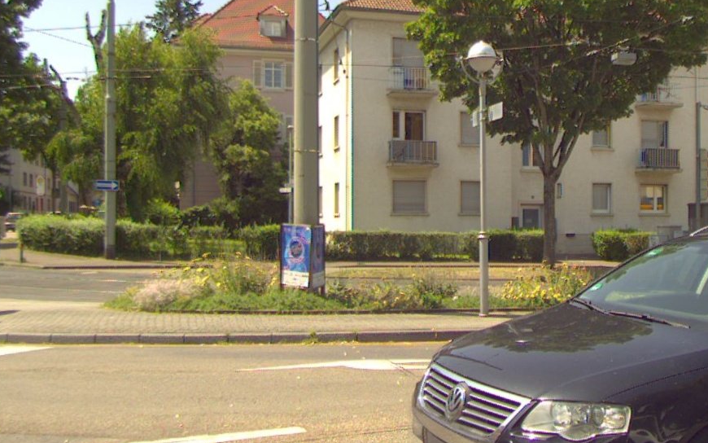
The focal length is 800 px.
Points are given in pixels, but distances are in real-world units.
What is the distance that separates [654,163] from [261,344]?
3089cm

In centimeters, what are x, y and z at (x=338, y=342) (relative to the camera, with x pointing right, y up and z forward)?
(-17, -134, 928)

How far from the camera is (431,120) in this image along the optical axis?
112 ft

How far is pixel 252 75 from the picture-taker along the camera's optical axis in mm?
49533

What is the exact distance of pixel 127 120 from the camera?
30705 millimetres

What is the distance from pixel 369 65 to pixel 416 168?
4.62 meters

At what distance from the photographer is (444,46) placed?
74.6ft

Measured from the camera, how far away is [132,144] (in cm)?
2955

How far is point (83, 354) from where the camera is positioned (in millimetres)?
8725

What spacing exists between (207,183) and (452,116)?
65.1 feet

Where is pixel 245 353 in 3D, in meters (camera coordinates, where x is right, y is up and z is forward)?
(-1.14, -1.34, 8.64)

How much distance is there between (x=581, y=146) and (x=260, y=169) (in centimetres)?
1867

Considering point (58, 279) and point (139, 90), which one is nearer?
point (58, 279)

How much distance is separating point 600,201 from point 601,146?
2.45 m

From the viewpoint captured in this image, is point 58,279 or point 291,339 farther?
point 58,279

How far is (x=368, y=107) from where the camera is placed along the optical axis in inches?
1321

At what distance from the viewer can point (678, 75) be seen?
37.0 m

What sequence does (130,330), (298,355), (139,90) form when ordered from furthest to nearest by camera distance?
1. (139,90)
2. (130,330)
3. (298,355)

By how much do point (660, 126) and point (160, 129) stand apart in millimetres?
22753

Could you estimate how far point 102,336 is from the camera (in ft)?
31.4

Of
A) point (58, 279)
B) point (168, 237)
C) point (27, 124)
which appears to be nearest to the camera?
point (58, 279)

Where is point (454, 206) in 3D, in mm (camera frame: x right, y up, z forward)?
(4376, 626, 34491)
